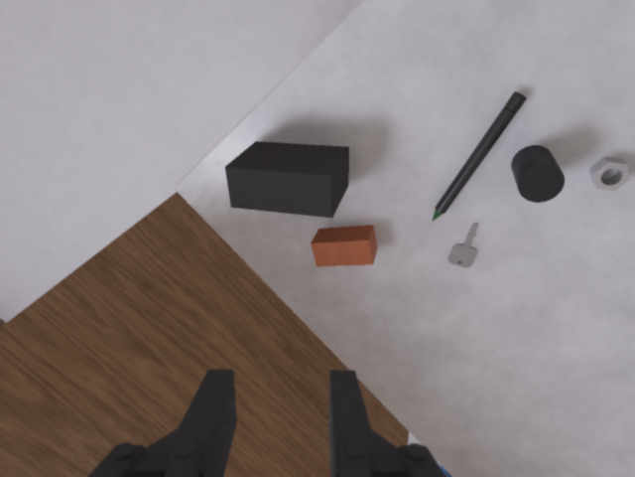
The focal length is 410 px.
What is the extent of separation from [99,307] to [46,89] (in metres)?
1.091

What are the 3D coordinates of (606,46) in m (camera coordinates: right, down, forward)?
(0.230, -0.152, 0.328)

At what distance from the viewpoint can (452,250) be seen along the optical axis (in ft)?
1.489

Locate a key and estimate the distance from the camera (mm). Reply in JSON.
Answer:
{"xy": [464, 249], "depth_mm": 449}

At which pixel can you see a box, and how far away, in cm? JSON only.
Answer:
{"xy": [289, 178], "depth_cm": 37.7}

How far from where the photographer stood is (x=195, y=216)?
2.679 feet

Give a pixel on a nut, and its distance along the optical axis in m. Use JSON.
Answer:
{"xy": [613, 181], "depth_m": 0.370}

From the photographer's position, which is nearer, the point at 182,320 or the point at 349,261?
the point at 349,261

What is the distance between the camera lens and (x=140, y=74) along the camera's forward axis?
1.212 m

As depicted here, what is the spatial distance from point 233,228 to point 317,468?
49.1cm

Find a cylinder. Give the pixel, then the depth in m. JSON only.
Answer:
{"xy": [537, 174], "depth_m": 0.347}

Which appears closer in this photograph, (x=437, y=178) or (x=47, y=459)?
(x=437, y=178)

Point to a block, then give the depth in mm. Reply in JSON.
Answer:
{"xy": [344, 245], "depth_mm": 451}

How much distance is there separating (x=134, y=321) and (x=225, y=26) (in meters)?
0.817

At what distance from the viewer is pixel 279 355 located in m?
0.804

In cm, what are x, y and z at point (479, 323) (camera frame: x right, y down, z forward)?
(19.6, 10.2, 49.8)

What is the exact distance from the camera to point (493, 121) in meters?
0.373

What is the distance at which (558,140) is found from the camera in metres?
0.372

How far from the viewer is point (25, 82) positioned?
4.385ft

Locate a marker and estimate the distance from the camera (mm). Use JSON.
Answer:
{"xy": [479, 152], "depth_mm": 384}

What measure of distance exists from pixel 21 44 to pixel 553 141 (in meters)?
1.521

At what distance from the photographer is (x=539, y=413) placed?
0.547 metres

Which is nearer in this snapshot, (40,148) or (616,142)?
(616,142)
